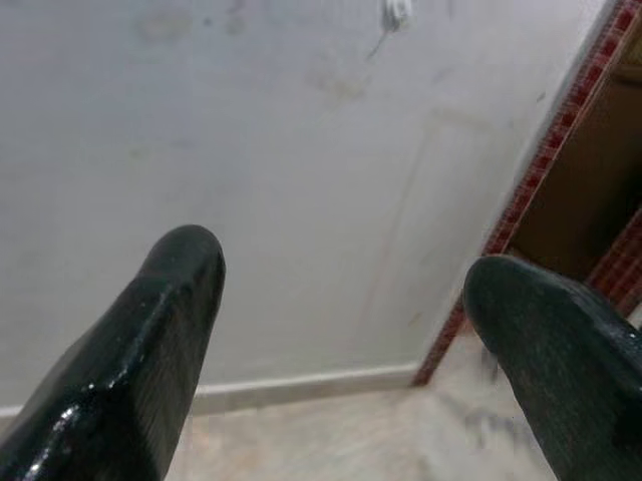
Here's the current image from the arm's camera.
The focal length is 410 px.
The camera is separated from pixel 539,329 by 0.077 meters.
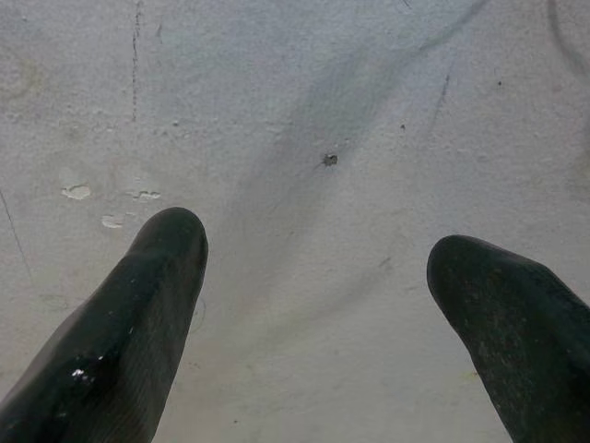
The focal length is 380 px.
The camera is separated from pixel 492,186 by 0.223 meters.
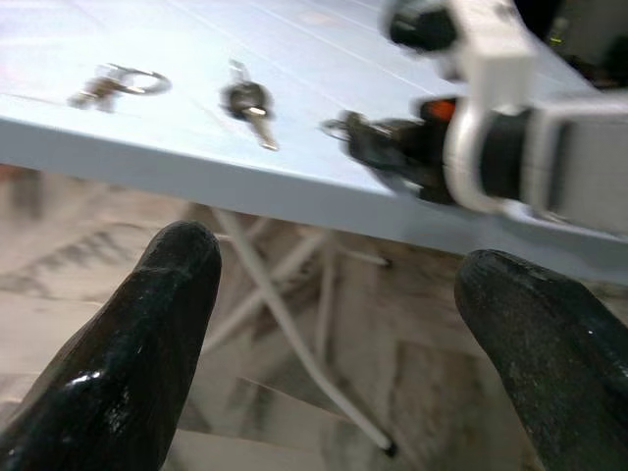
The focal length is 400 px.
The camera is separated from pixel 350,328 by 0.974 meters.
